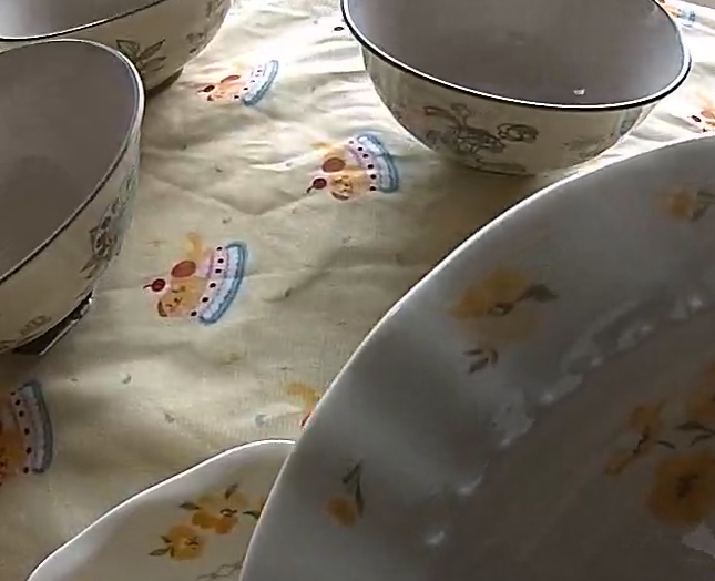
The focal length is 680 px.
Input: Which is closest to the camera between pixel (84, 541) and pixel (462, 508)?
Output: pixel (462, 508)
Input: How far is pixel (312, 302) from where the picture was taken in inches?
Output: 10
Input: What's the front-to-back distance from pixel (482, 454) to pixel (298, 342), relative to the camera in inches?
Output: 5
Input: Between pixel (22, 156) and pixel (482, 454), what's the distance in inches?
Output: 9
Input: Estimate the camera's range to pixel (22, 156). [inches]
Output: 9
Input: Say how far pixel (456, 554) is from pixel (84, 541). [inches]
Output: 4
